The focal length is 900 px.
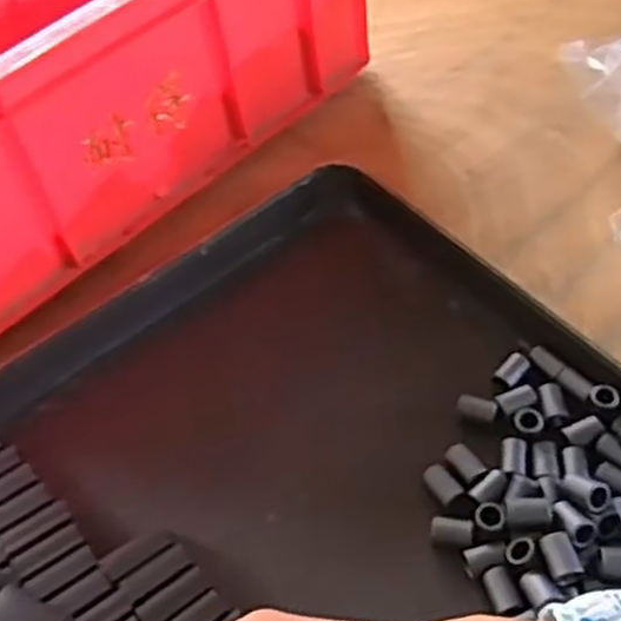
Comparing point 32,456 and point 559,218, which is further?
point 559,218

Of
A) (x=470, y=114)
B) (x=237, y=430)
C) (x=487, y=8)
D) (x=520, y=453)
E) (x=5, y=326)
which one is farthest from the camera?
(x=487, y=8)

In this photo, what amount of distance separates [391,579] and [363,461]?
6.4cm

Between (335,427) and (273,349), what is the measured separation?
0.068 m

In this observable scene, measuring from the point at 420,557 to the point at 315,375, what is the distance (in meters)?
0.123

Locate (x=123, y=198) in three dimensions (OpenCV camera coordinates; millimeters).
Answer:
(-112, -67, 551)

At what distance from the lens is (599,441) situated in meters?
0.436

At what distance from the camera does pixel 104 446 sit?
1.560 feet

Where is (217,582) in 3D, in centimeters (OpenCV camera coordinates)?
(-4.2, 12.5, 41.5)

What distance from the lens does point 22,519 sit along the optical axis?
0.445 metres

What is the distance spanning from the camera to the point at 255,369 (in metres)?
0.508

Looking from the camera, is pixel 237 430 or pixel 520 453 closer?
pixel 520 453

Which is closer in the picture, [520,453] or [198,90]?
[520,453]

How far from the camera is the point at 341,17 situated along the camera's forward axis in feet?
1.987

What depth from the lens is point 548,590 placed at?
0.383 m

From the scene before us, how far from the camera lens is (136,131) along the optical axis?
53.6 cm

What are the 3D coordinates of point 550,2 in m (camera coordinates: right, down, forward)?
(0.181, -0.232, 0.671)

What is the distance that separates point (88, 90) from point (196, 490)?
0.223 metres

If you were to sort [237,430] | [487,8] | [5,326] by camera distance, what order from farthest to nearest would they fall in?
[487,8] > [5,326] > [237,430]

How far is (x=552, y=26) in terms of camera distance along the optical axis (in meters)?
0.651

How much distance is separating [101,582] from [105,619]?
0.060ft

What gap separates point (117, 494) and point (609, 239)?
0.310 m

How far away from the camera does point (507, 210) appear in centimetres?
55.1
